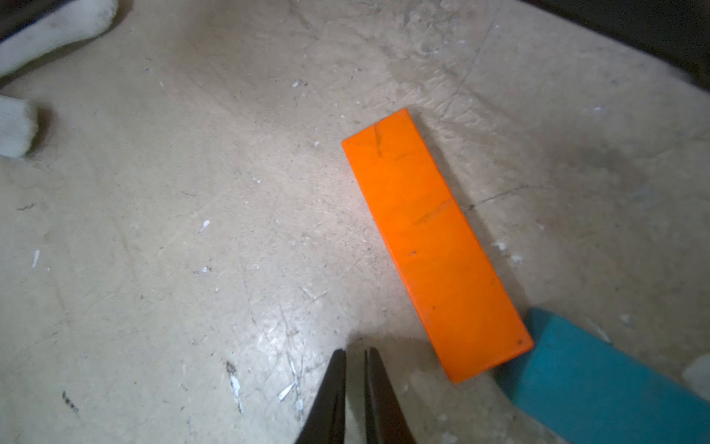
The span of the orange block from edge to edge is 28 millimeters.
